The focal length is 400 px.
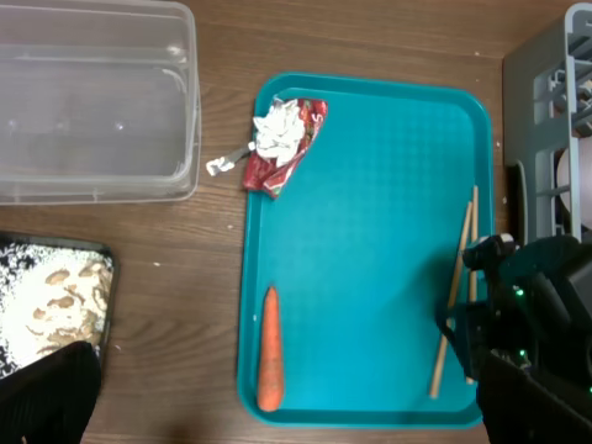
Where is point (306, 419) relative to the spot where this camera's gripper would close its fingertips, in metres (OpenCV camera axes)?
(0.014, 0.183, 0.342)

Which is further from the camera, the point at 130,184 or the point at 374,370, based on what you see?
the point at 374,370

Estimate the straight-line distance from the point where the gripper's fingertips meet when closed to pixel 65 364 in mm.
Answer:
48

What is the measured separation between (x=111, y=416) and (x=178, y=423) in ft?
0.234

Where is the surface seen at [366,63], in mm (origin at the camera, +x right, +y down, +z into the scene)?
(93, -208, 526)

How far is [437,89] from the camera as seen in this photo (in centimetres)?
51.5

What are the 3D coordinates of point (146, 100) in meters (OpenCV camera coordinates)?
(-0.179, -0.145, 0.474)

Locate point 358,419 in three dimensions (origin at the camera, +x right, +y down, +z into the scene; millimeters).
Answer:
(69, 219, 443)

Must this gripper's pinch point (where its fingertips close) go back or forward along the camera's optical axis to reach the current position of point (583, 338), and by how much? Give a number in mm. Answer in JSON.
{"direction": "forward", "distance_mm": 175}

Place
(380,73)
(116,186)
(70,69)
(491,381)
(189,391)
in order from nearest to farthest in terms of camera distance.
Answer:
1. (491,381)
2. (116,186)
3. (189,391)
4. (70,69)
5. (380,73)

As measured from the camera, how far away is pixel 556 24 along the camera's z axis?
1.520 ft

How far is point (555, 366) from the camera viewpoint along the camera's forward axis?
0.293 metres

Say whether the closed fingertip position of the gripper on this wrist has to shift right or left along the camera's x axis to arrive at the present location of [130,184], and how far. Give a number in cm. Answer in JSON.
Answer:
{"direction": "left", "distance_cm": 15.6}

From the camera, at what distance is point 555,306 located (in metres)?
0.277

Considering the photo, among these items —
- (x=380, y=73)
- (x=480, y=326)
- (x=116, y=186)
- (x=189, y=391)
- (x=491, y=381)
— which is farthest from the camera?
(x=380, y=73)

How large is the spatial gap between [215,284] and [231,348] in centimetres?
7.4

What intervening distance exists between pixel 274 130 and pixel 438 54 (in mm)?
263

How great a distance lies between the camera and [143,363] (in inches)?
17.17

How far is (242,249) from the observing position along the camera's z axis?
1.535ft

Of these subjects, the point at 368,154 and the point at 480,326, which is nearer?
the point at 480,326

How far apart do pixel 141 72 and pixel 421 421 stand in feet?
1.713

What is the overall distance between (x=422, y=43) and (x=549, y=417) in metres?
0.558

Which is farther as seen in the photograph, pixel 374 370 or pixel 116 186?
pixel 374 370

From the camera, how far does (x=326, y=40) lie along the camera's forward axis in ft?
1.718

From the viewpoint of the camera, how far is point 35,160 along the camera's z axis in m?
0.449

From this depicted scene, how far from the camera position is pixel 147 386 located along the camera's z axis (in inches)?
17.05

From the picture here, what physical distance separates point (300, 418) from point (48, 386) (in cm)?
40.8
